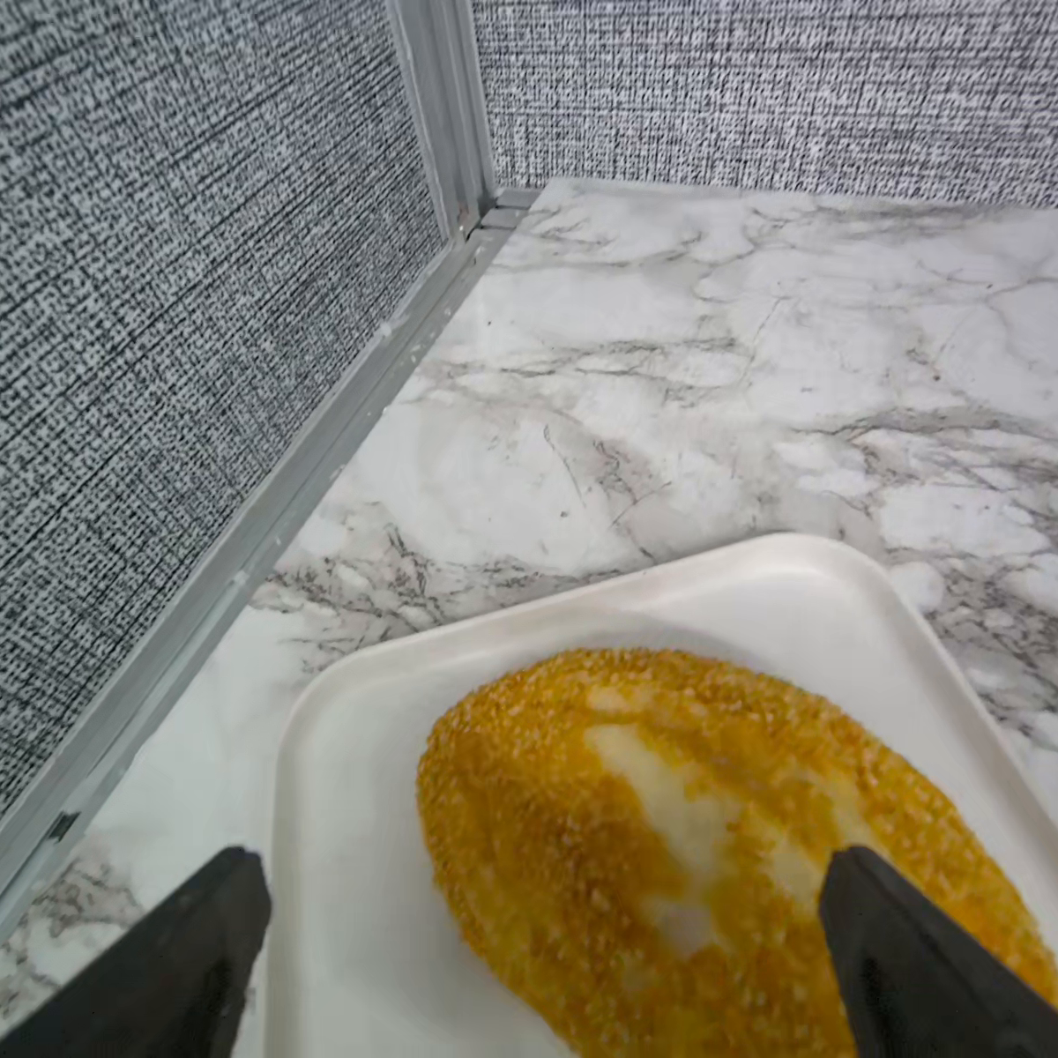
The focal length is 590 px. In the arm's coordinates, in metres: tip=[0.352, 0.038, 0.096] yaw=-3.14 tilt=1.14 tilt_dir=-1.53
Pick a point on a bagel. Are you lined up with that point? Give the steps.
Bagel: pixel (582, 805)
Where the gripper would land if it went straight down: (548, 912)
Gap right in the image ≈ 0.008 m
Gap up in the image ≈ 0.019 m
Image right, in the arm's axes = (cos(yaw), sin(yaw)) = (cos(-3.14), sin(-3.14)) = (-1.000, -0.002)
Image up, in the arm's axes = (-sin(yaw), cos(yaw)) = (0.002, -1.000)
Move = gap right × image right + gap up × image up = 0.008 × (-1.000, -0.002) + 0.019 × (0.002, -1.000) = (-0.008, -0.019) m
Target = tip + move = (0.352, 0.038) + (-0.008, -0.019) = (0.344, 0.019) m
Length of the move = √((-0.008)² + (-0.019)²) = 0.021 m
Lined up (within 0.02 m)? 0.021 ≥ 0.02, so no
